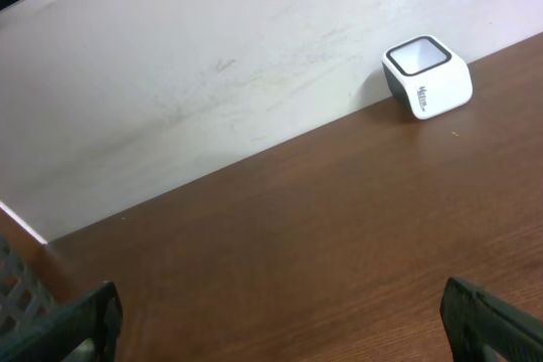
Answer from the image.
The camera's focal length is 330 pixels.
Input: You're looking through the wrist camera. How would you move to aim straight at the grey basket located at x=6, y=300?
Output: 0.26 metres to the left and 0.16 metres down.
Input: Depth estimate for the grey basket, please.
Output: 0.30 metres.
